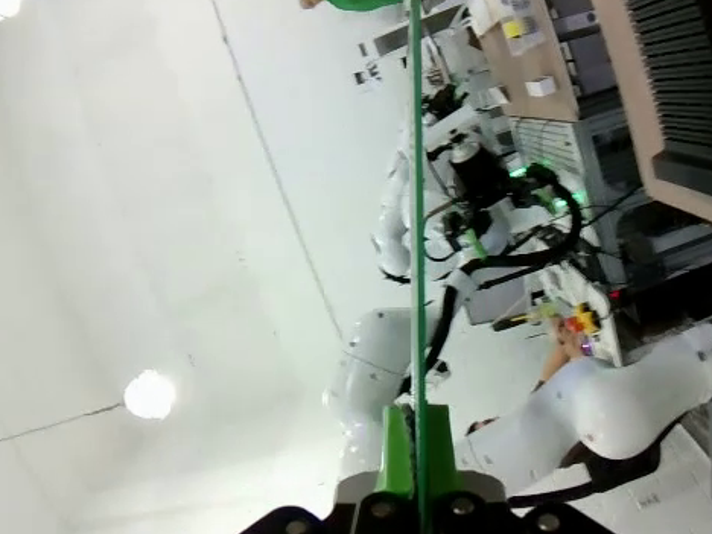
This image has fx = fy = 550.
Please identify which of pixel (479, 32) and the black ribbed slotted rack at (671, 43) is nearest the camera.

black ribbed slotted rack at (671, 43)

I'm trying to tell which is farther from the camera, pixel (288, 336) or pixel (591, 219).

pixel (288, 336)

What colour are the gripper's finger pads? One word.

Green

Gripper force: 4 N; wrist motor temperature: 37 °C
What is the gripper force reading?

4 N

distance camera pixel (513, 434)
Use m. Number only.

0.72

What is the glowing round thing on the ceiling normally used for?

Lighting the room

Are the camera and pixel (219, 305) more than 10 metres apart? True or false?

false

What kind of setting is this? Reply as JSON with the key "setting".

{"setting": "robotics lab or workshop"}

